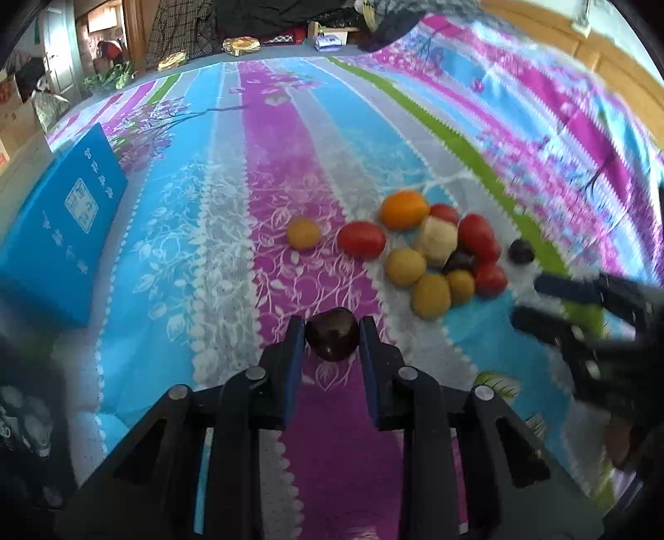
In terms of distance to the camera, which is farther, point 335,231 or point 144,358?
point 335,231

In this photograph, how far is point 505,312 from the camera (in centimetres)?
15.5

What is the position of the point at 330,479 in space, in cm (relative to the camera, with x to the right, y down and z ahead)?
(0.1, 10.5, 9.2)

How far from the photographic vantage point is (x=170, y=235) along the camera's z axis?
167 mm

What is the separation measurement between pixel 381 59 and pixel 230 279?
32.52 inches

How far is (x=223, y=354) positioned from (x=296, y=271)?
0.227ft

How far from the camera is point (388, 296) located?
15.8cm

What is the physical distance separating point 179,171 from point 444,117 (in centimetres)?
39.4

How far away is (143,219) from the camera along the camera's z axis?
0.571 ft

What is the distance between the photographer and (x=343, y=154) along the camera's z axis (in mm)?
247

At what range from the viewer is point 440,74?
19.90 inches

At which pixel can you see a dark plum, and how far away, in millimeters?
(332,340), 111 millimeters

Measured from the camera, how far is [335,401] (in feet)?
0.387

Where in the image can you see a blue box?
(62, 232)

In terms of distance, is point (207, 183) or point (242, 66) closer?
point (207, 183)

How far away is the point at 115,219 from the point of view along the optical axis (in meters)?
0.172

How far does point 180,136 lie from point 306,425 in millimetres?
331

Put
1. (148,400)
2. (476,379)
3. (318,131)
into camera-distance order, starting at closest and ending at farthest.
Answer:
(148,400) → (476,379) → (318,131)

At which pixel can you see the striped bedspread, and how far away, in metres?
[207,207], 0.187 metres

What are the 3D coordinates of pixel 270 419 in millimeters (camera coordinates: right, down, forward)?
(-16, 43, 61)
